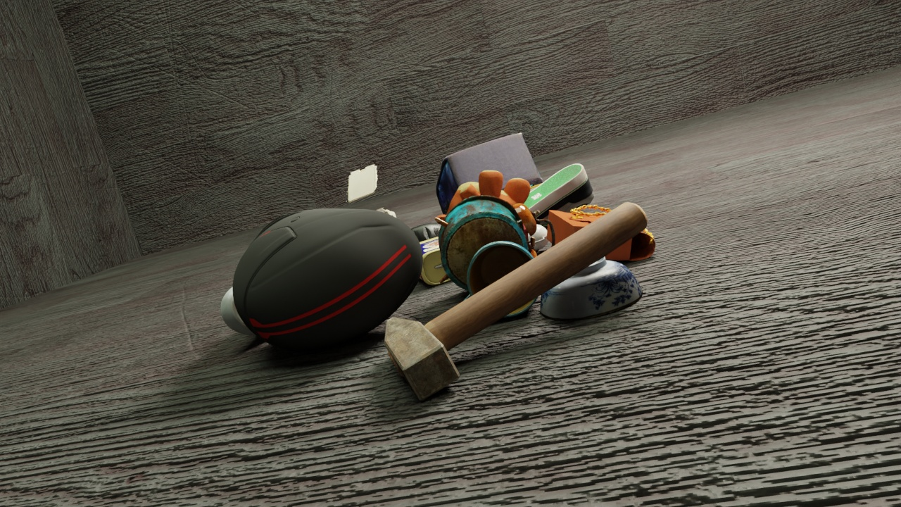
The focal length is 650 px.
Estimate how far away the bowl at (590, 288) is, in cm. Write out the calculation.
Endpoints: (546, 317), (628, 268)
True size ≈ 10.4 cm
Size in the image = sqrt((628 - 546)^2 + (317 - 268)^2) = 96 px
Distance from the camera = focal length * true size / size in the image = 650 * 10.4 / 96 = 70.4 cm
